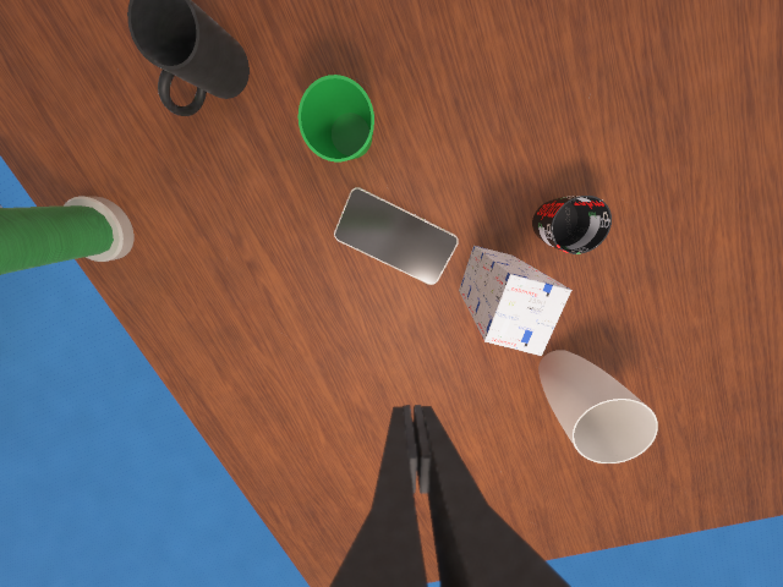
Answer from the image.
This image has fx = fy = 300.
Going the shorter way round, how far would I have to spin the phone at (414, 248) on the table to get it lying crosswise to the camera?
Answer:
Approx. 25°
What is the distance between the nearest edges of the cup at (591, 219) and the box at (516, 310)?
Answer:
Approx. 3 centimeters
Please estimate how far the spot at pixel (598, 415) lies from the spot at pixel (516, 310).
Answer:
Approx. 26 centimeters
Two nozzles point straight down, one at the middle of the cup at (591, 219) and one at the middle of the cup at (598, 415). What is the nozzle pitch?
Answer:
Approx. 22 centimeters
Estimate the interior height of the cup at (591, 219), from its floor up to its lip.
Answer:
Approx. 6 centimeters
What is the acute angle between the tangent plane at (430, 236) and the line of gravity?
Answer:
Approx. 90°
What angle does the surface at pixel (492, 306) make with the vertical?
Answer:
Approx. 1°
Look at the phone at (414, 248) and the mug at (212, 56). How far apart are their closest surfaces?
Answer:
Approx. 18 centimeters
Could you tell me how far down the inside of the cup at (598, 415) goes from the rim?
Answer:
Approx. 13 centimeters
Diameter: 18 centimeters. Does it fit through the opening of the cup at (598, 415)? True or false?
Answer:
False
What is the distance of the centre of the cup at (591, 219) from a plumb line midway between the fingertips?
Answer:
Approx. 19 centimeters
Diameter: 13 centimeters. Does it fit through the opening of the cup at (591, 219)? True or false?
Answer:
False
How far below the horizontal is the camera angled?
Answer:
Approx. 72°
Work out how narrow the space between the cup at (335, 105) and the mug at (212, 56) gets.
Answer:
Approx. 10 centimeters
